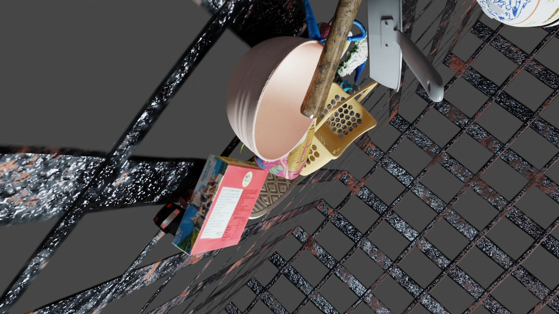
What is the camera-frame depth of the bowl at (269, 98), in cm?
47.3
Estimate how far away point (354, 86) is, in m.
0.830
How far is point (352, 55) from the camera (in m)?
0.752
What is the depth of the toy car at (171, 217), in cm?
60.5
